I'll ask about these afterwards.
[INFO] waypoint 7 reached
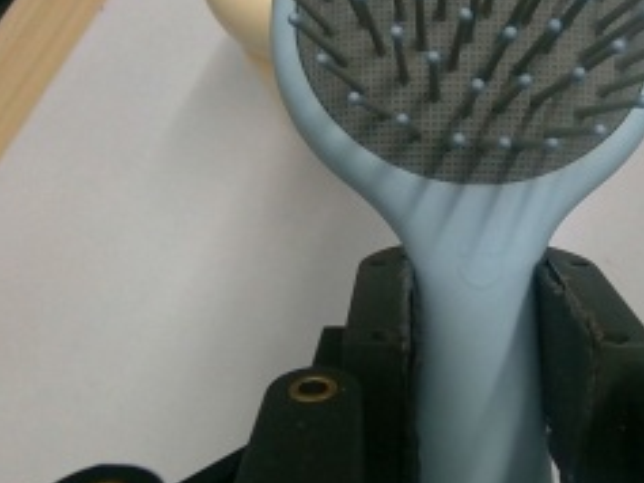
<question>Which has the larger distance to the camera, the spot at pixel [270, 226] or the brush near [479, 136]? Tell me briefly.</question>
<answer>The spot at pixel [270, 226], it's more distant.</answer>
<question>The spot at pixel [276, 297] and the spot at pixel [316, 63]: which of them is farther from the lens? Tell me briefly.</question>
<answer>I'd go with the spot at pixel [276, 297].</answer>
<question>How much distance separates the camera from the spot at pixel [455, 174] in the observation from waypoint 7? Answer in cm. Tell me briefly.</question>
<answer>It's about 9 cm away.</answer>
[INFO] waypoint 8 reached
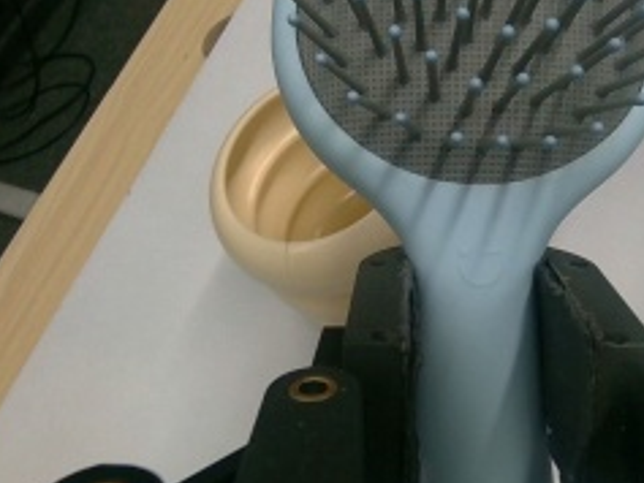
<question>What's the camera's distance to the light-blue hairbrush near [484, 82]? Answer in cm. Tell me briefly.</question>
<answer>About 8 cm from the camera.</answer>
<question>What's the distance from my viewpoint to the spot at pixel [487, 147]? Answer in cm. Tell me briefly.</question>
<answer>I'd say 8 cm.</answer>
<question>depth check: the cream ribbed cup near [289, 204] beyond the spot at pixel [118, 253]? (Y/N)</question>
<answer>N</answer>
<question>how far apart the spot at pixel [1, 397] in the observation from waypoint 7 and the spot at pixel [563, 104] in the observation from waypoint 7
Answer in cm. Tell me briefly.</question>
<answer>My estimate is 31 cm.</answer>
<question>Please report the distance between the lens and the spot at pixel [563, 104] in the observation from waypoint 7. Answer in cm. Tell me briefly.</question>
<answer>Roughly 8 cm from the viewpoint.</answer>
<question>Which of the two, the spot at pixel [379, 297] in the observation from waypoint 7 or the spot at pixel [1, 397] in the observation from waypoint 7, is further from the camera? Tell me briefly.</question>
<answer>I think the spot at pixel [1, 397] in the observation from waypoint 7.</answer>
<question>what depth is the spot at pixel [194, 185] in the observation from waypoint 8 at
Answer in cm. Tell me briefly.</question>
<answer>The spot at pixel [194, 185] in the observation from waypoint 8 sits about 39 cm away.</answer>
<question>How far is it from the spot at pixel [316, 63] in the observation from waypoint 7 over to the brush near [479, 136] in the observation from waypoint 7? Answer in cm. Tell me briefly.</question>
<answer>Estimated: 3 cm.</answer>
